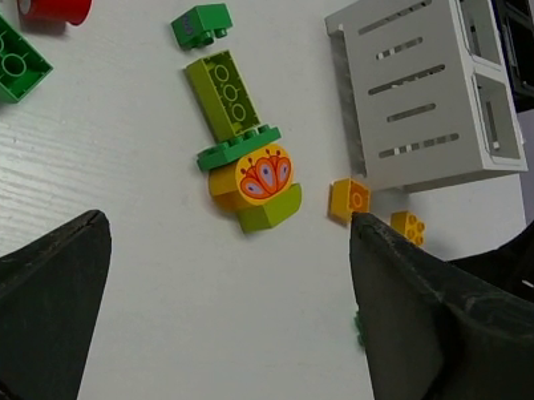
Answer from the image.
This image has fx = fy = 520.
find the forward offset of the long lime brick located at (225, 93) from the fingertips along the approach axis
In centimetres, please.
20.9 centimetres
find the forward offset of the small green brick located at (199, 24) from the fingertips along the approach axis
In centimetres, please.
23.8 centimetres
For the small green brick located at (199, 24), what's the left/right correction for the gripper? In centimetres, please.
3.0 centimetres to the left
